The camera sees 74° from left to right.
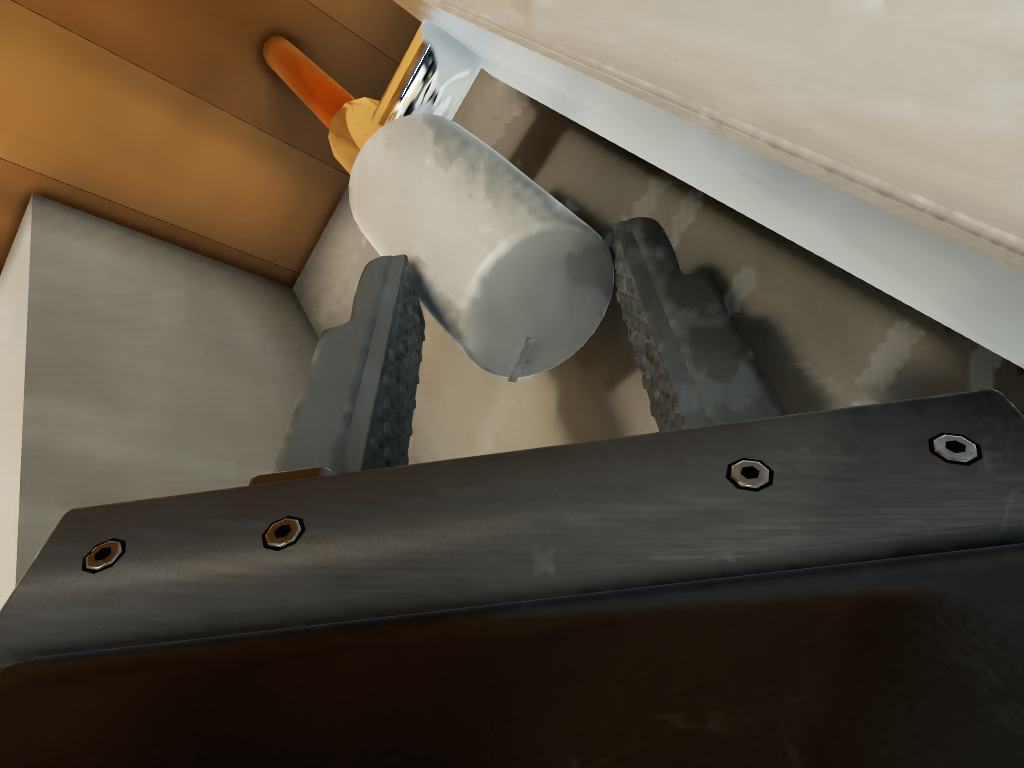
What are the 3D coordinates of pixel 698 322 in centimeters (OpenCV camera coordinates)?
(3.2, -1.1, 11.6)

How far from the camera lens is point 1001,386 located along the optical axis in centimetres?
14.0

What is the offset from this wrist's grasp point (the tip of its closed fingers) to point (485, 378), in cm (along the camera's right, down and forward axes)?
(-1.1, 2.4, 9.4)

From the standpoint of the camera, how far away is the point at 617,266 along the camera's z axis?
0.151 metres

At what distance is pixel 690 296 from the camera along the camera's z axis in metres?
0.123

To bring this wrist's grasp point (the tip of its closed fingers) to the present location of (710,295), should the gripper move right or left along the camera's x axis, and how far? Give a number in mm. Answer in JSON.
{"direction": "right", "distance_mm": 35}

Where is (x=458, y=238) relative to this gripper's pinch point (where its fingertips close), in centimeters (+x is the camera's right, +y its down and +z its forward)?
(-1.2, -0.5, -1.6)

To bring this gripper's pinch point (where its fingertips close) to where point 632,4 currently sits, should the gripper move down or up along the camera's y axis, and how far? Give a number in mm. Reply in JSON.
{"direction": "up", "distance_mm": 28}

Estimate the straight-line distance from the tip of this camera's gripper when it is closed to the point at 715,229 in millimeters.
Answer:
72

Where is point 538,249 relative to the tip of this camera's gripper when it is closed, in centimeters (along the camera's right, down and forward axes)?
(0.5, -0.2, -2.0)

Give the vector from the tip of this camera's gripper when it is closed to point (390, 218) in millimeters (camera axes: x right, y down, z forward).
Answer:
(-31, -15, 7)

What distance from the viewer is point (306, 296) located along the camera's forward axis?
38.3 centimetres

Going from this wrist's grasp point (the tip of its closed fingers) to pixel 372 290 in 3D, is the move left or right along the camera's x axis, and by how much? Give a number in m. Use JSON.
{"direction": "left", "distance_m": 0.030}

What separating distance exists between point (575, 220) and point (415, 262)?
0.039m

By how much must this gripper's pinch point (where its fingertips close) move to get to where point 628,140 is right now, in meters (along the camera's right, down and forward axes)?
(0.027, -0.032, 0.001)

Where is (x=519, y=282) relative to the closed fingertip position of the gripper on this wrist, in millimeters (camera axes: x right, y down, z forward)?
(1, 4, -17)

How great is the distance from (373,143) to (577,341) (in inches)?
3.12

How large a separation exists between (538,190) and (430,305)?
3.6 centimetres

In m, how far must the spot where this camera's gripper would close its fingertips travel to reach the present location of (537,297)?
0.015

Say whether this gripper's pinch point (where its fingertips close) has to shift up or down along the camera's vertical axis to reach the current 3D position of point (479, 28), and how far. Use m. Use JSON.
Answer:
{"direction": "up", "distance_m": 0.050}
